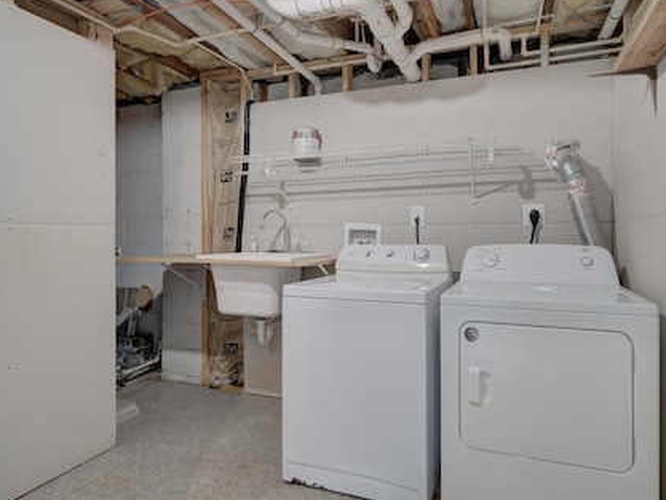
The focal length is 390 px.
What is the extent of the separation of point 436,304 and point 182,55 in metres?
2.43

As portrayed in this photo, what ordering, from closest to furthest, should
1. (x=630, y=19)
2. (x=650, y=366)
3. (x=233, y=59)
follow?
(x=650, y=366)
(x=630, y=19)
(x=233, y=59)

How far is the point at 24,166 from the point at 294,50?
5.34ft

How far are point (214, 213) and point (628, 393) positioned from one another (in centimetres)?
278

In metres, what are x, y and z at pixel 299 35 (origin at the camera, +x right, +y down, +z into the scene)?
(-0.17, -1.16, 2.08)

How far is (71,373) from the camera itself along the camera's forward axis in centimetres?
200

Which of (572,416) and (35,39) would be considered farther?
(35,39)

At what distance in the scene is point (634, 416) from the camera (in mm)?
1212

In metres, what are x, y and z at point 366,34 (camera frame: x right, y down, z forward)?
(0.23, -1.37, 2.39)

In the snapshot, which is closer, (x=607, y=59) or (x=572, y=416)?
(x=572, y=416)

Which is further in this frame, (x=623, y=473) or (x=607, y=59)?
(x=607, y=59)

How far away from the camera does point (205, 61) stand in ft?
9.40

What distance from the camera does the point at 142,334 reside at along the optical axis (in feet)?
11.7

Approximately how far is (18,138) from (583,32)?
2965 mm

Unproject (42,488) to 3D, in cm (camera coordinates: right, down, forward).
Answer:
(-126, 104, 188)

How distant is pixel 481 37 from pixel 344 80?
899 millimetres

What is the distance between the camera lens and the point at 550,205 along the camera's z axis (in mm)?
2095

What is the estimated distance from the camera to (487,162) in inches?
86.5

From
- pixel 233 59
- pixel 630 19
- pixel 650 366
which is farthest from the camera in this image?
pixel 233 59

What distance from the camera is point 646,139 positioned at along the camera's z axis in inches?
57.3

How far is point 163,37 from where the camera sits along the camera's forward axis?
2.45 meters

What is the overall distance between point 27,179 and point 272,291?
48.7 inches

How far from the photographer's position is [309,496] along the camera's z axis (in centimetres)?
171
